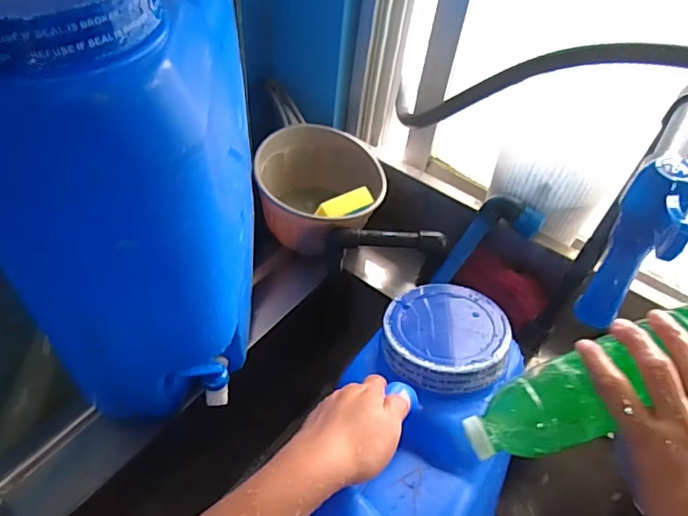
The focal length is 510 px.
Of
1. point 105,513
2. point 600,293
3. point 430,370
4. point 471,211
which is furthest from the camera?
point 471,211

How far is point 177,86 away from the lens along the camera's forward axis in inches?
11.68

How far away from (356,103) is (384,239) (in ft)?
0.783

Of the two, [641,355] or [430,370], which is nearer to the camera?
[641,355]

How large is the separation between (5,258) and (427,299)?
36.6 cm

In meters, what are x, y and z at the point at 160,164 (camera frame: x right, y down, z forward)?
(-0.110, -0.057, 0.304)

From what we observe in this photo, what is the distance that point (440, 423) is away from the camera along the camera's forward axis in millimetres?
459

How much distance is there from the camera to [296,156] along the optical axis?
72.9 cm

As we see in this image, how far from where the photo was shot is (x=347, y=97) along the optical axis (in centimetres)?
73.9

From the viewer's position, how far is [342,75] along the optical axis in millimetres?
708

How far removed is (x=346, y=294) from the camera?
0.718m

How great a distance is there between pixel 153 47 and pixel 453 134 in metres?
0.588

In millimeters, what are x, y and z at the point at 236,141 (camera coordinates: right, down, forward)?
(-92, -101, 436)

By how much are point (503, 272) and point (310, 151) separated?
0.311 metres

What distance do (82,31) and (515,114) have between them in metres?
0.641

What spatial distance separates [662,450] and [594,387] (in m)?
0.052

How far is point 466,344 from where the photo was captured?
475 millimetres

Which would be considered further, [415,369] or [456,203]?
[456,203]

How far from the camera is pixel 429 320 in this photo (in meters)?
0.503

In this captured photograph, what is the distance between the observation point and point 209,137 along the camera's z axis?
1.096ft

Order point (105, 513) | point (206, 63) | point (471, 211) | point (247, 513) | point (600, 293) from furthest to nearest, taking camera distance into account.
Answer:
point (471, 211) → point (105, 513) → point (206, 63) → point (247, 513) → point (600, 293)

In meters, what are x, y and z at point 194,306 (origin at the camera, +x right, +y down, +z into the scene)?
(-0.118, 0.037, 0.401)

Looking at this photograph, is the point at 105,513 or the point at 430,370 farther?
the point at 105,513
